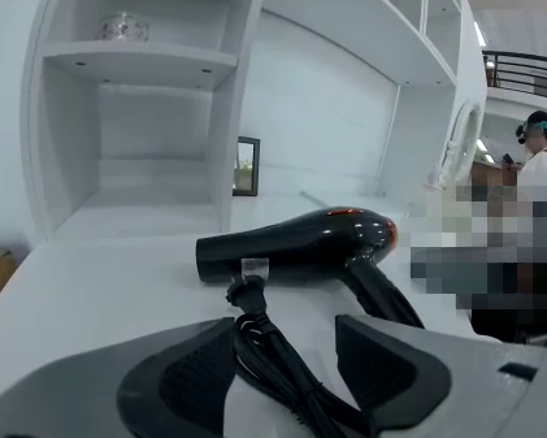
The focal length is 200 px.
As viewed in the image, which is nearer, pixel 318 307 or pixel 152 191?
pixel 318 307

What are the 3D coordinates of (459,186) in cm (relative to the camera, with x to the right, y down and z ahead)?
(157.8, -29.1, 126.4)

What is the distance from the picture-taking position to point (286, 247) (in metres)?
0.193

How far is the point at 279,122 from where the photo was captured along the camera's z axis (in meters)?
0.527

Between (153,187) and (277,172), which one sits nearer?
(153,187)

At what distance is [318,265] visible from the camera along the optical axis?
0.640 ft

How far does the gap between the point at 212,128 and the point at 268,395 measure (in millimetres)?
434

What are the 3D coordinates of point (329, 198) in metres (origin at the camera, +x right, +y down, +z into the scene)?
(0.173, -0.065, 0.592)

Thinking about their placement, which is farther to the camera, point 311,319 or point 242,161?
point 242,161

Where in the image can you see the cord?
(257, 316)

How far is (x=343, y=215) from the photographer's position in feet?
0.682

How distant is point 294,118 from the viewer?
0.539 metres

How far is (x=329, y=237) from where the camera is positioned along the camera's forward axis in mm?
194

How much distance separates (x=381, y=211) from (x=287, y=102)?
432mm

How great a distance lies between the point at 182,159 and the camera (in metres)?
0.454

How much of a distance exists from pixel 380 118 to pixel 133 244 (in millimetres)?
866

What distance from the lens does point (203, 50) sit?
0.198 m

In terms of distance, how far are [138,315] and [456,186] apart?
6.438 ft
